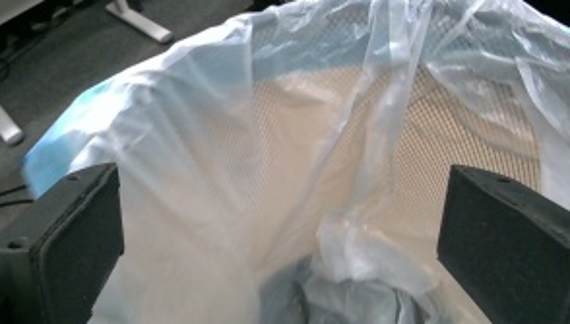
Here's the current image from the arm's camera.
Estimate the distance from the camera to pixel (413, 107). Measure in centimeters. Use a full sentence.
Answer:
The estimated depth of pixel (413, 107) from the camera is 26.7 centimeters.
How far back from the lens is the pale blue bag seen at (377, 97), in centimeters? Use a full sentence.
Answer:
Judging by eye, the pale blue bag seen at (377, 97) is 26.3 centimeters from the camera.
